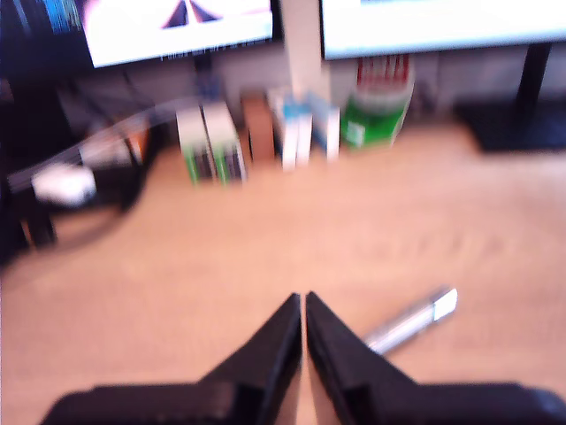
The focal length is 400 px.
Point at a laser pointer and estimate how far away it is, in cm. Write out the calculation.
Location: (412, 320)
Edge pixels: (406, 310), (419, 331)
Apparent size = sqrt((419 - 406)^2 + (331 - 310)^2) = 25 px
True size: about 1.8 cm
Depth = focal length * true size / apparent size = 400 * 1.8 / 25 = 28.8 cm
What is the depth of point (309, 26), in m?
0.54
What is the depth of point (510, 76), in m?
0.58
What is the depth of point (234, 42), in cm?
48.5
